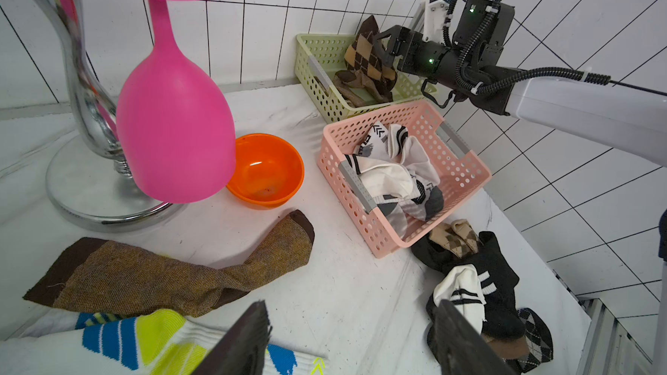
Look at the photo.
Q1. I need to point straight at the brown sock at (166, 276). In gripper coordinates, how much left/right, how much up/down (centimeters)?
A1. Left: 17.9 cm / down: 11.8 cm.

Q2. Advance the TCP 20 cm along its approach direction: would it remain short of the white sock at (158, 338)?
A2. No.

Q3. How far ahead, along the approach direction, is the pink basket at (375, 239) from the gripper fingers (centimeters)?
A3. Approx. 22.8 cm.

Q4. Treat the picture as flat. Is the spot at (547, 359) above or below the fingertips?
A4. Below.

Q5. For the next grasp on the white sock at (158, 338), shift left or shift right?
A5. Left.

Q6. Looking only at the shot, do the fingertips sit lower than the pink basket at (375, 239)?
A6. Yes.

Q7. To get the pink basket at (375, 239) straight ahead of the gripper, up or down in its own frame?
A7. Down.

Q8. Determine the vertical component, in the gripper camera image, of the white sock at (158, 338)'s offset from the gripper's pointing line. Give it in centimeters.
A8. Down: 15.4 cm.

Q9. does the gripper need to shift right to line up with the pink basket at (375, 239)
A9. Yes.

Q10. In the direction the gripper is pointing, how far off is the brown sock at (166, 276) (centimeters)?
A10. Approx. 11.8 cm.

